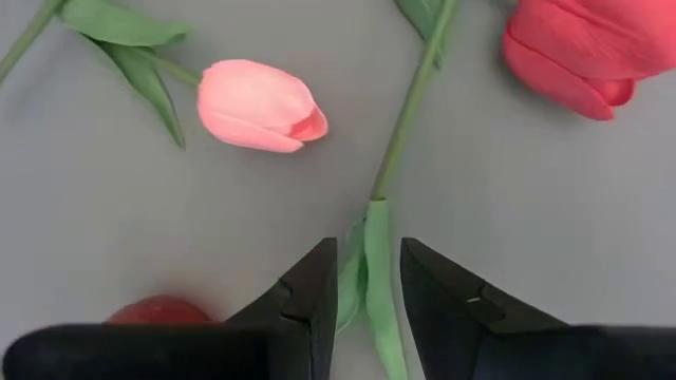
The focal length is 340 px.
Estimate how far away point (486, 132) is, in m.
0.12
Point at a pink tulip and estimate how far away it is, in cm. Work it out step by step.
Position in the image: (259, 111)
Endpoints: (198, 96), (325, 116)
Size in pixels = √((325 − 198)² + (116 − 96)²) = 129 px
Actual size ≈ 4.7 cm
Distance = focal length × actual size ÷ size in pixels = 340 × 4.7 ÷ 129 = 12.4 cm
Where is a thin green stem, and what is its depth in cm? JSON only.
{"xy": [426, 69], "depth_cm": 12.5}
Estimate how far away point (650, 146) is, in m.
0.11
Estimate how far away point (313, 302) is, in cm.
6.4
